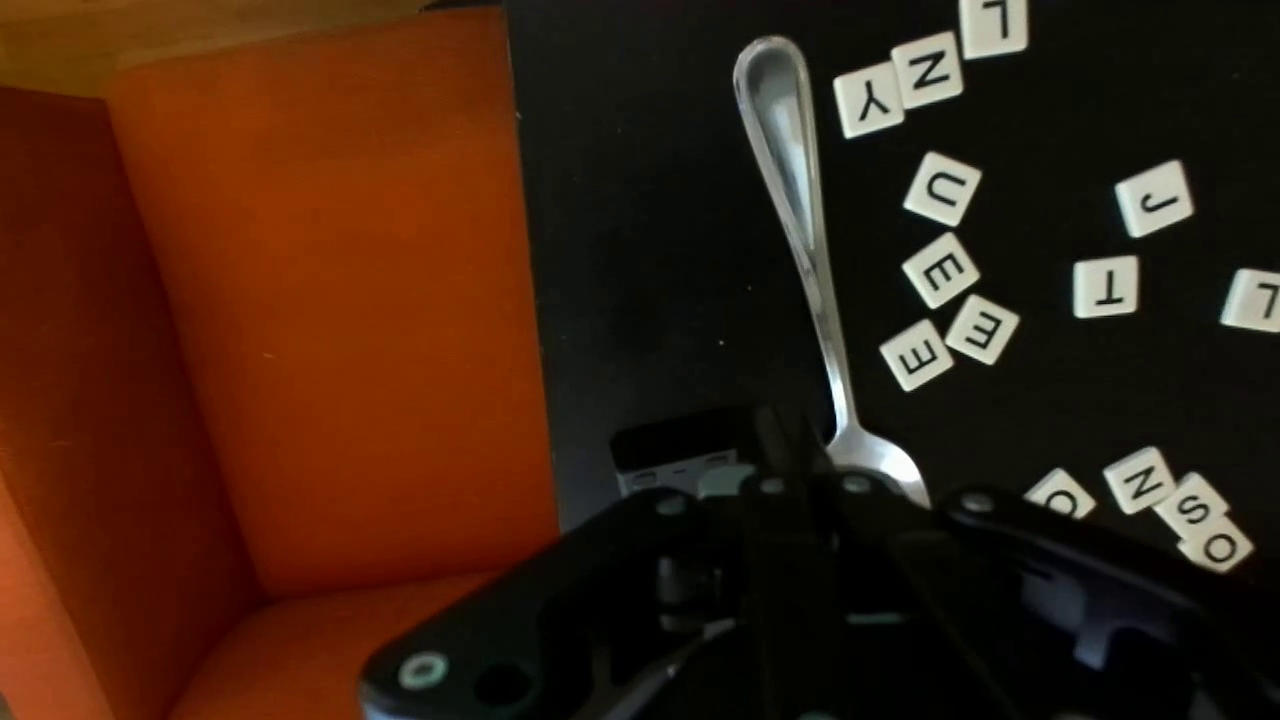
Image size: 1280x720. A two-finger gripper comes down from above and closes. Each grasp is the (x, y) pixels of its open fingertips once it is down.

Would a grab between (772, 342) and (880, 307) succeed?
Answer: Yes

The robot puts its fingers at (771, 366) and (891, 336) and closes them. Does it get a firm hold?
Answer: Yes

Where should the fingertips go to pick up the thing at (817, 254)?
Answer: [[790, 381], [878, 346]]

